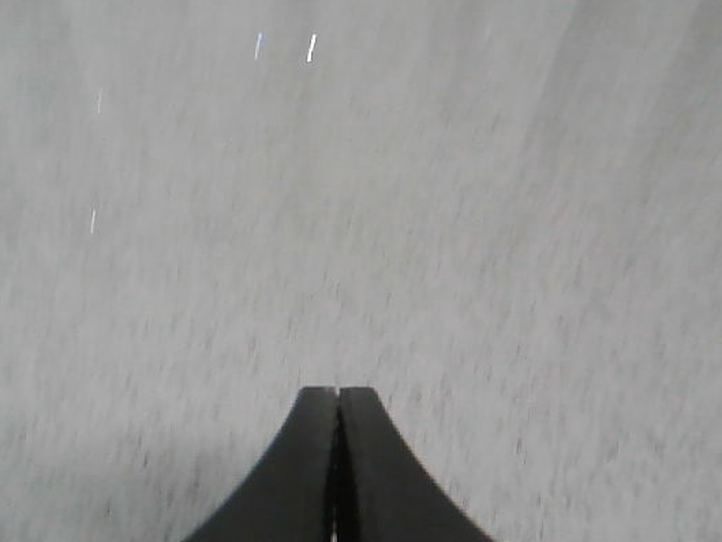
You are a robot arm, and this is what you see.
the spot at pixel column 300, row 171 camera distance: 394 millimeters
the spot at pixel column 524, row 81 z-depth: 490 millimeters
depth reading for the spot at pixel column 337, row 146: 416 millimeters
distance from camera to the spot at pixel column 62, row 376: 278 millimeters
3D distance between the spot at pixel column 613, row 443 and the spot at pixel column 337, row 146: 232 millimeters
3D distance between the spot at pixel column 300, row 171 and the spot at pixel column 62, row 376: 179 millimeters
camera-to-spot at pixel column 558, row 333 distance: 320 millimeters
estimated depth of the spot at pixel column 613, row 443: 280 millimeters
